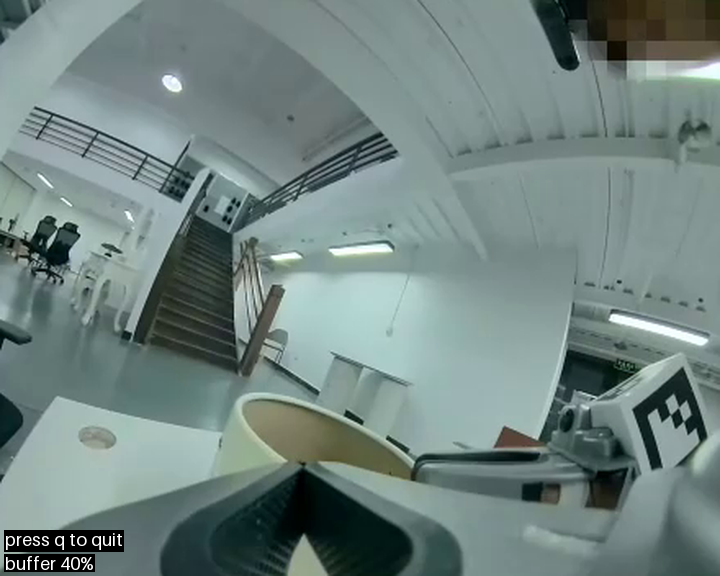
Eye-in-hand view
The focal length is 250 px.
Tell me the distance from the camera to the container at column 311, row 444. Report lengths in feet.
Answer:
Maybe 0.8 ft.
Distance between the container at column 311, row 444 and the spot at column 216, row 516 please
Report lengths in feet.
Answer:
Best guess: 0.7 ft.
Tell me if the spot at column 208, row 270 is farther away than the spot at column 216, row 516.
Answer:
yes
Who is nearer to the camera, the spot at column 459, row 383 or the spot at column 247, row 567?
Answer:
The spot at column 247, row 567 is nearer.
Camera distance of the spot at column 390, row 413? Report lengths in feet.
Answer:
It's about 7.5 ft away.
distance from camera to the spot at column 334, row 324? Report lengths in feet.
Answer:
The depth is 12.0 ft.
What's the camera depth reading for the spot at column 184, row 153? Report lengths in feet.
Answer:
Estimated at 16.3 ft.
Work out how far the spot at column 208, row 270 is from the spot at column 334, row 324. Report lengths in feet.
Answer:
Somewhere around 7.7 ft.
